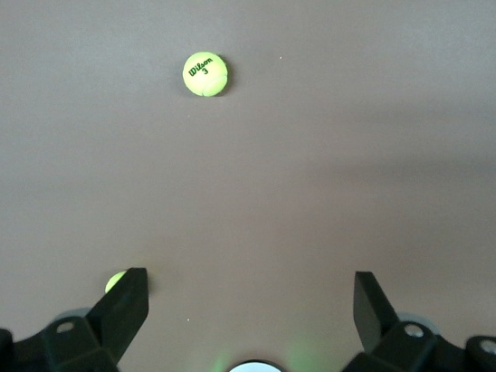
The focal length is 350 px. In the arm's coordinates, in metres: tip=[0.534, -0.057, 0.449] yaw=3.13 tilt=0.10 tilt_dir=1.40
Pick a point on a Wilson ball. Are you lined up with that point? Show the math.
Wilson ball: pixel (205, 73)
Spot straight below the gripper: (271, 145)
Error right in the picture ≈ -0.095 m
Error up in the picture ≈ 0.121 m
Picture right, in the arm's axes = (cos(yaw), sin(yaw)) = (cos(3.13), sin(3.13)) = (-1.000, 0.012)
Picture up, in the arm's axes = (-sin(yaw), cos(yaw)) = (-0.012, -1.000)
Move = error right · picture right + error up · picture up = -0.095 · (-1.000, 0.012) + 0.121 · (-0.012, -1.000) = (0.094, -0.122) m
Goal = tip + move = (0.534, -0.057) + (0.094, -0.122) = (0.628, -0.179) m
Distance to move = √(0.094² + (-0.122)²) = 0.154 m
Lined up (within 0.02 m)? 0.154 ≥ 0.02, so no
